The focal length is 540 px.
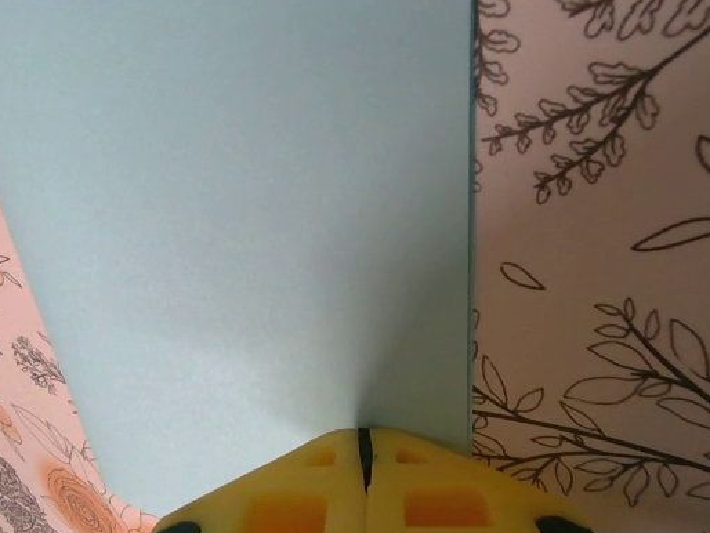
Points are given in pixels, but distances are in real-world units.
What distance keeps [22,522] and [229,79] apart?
0.23 m

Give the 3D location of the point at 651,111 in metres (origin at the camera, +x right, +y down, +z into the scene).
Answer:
(0.029, -0.015, 0.052)

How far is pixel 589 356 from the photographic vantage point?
6.7 cm

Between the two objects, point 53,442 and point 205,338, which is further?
point 53,442

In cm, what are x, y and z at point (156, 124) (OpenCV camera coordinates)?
(-3.1, -2.2, 8.5)

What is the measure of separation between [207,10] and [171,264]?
0.149 ft

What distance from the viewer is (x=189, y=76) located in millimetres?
77

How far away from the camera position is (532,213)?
0.204 ft

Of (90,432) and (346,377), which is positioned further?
(90,432)

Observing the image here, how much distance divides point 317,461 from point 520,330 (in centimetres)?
3.5

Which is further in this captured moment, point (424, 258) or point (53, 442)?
point (53, 442)

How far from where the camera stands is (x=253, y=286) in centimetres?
9.0

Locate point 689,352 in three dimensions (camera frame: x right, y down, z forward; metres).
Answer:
(0.038, 0.010, 0.060)

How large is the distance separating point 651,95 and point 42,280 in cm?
12.6

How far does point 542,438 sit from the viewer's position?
0.248ft

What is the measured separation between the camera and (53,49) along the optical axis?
9.0 cm

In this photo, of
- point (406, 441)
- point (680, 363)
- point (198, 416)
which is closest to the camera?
point (680, 363)

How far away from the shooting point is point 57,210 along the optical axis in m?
0.11

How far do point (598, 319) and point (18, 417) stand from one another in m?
0.18

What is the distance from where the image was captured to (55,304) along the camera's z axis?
0.13m

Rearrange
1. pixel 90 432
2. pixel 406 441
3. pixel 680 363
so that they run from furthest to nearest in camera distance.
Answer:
pixel 90 432 > pixel 406 441 > pixel 680 363

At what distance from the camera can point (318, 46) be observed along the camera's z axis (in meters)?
0.07

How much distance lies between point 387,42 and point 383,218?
0.073 feet
